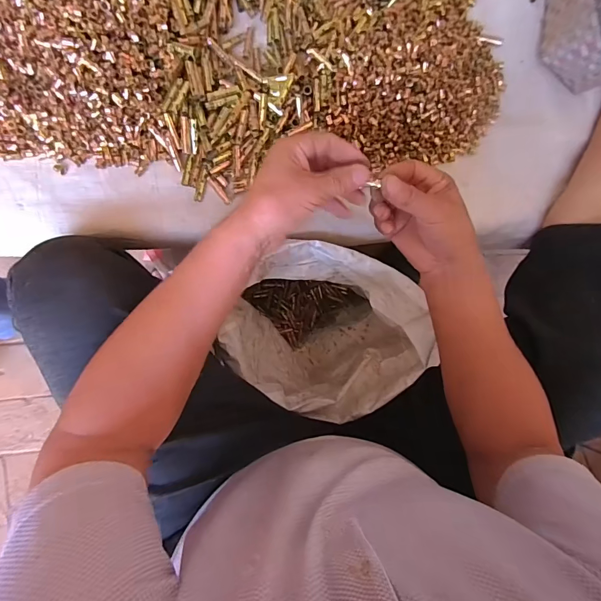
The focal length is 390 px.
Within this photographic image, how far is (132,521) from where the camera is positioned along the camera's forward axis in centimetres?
27.2

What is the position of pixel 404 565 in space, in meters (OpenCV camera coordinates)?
(0.068, 0.172, 0.251)

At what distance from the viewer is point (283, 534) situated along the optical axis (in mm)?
275

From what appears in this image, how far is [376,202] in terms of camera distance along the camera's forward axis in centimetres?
39.6

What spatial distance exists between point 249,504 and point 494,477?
26.9 centimetres

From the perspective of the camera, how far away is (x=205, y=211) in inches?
18.26

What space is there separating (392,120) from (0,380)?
0.896 meters

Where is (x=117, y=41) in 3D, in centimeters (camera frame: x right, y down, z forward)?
(-19.4, -27.5, 41.0)

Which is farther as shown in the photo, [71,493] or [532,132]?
[532,132]

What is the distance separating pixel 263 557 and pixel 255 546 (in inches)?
0.48

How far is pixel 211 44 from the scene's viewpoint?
18.11 inches

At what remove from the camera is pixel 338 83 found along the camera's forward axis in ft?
1.530

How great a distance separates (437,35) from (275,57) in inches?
8.22

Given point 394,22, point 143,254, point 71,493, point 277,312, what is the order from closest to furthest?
1. point 71,493
2. point 394,22
3. point 143,254
4. point 277,312

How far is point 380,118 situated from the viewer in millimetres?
477

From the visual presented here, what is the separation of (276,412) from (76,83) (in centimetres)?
44.7

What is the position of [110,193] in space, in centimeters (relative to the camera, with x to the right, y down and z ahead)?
(-22.1, -12.5, 45.0)

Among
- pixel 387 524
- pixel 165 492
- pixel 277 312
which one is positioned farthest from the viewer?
pixel 277 312

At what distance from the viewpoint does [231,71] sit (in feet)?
1.570

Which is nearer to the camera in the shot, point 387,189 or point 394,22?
point 387,189

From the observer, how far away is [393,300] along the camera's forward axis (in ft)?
1.700

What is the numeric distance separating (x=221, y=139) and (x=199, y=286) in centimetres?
21.6

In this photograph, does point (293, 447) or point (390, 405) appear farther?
point (390, 405)
